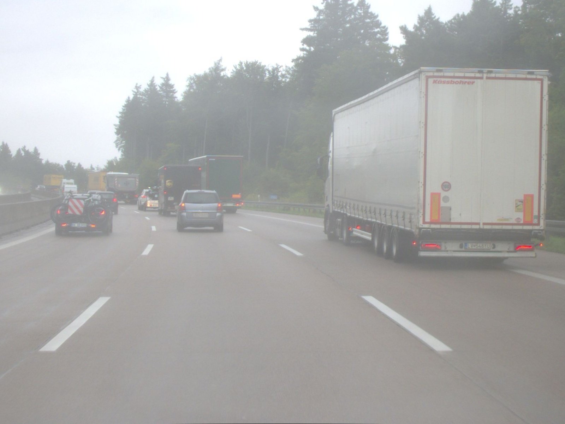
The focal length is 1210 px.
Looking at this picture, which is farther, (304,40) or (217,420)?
(304,40)

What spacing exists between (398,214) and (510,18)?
6.02 m

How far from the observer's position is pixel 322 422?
8.11 m

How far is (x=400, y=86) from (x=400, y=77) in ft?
0.65

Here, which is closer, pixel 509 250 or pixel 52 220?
pixel 509 250

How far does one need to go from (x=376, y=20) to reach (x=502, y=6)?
2.38m

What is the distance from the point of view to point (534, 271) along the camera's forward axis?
23.0 m

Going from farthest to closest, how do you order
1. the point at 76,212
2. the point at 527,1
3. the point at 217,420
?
1. the point at 76,212
2. the point at 527,1
3. the point at 217,420

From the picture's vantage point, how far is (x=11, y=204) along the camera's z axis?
1509 inches

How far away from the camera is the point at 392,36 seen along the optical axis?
22.7 metres

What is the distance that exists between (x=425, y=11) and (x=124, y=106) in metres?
17.9

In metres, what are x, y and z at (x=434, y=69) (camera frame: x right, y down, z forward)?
(2.86, -2.66, 22.78)

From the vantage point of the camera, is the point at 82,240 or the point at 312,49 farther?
the point at 82,240

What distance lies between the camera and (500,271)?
75.6 feet

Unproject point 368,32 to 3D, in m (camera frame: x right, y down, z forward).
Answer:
(1.63, -3.37, 22.88)

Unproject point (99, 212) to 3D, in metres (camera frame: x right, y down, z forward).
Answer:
(-5.88, 0.02, 38.84)

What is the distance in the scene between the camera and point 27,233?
38.4 m

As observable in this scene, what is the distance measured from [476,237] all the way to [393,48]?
390 centimetres

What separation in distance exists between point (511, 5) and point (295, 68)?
421 cm

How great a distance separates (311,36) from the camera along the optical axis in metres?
22.9

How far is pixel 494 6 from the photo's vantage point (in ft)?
75.0

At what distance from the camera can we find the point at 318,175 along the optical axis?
2311cm

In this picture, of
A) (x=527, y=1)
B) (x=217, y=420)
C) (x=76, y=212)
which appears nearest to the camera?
(x=217, y=420)
